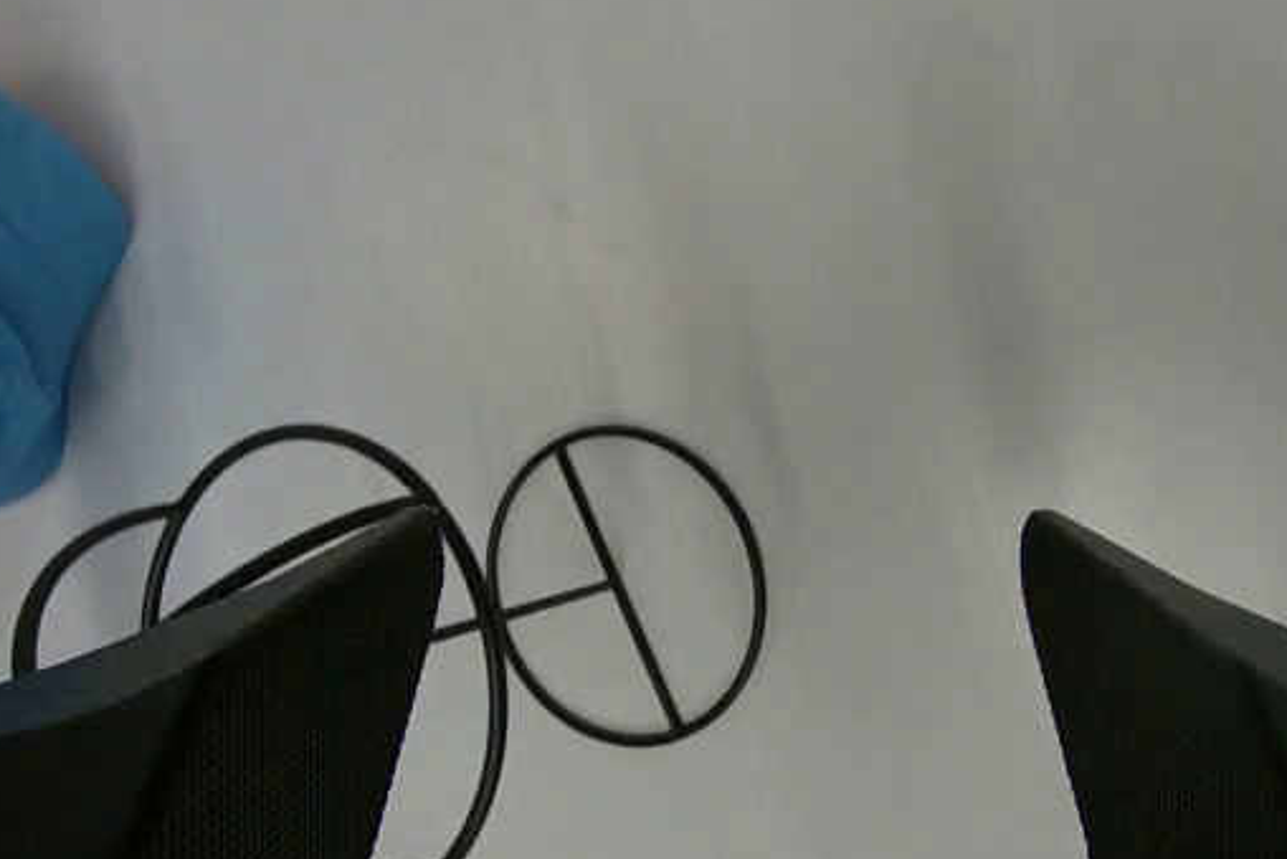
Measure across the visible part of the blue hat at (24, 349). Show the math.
True size ~ 22.3 cm
Edges: (24, 110), (24, 492)
Size in pixels = 492 - 110 = 382 px
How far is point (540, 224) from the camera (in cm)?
45.6
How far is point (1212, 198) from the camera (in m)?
0.339
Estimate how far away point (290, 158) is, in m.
0.522
